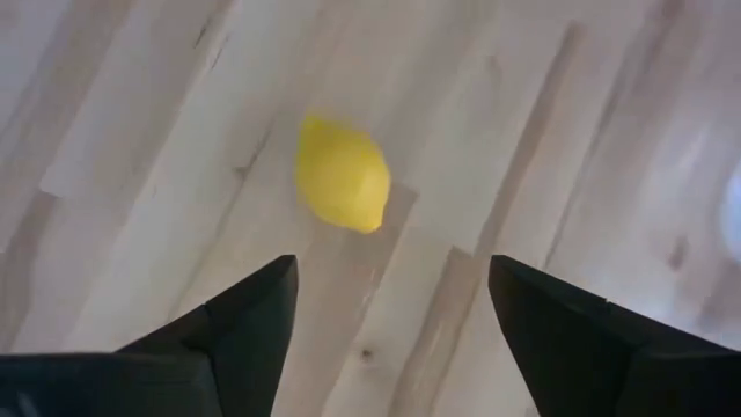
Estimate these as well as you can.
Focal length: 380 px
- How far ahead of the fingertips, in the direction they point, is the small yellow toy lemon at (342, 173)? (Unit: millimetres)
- About 71 mm.
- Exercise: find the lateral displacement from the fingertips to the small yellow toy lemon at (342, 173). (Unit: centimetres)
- Left by 2.2 cm.
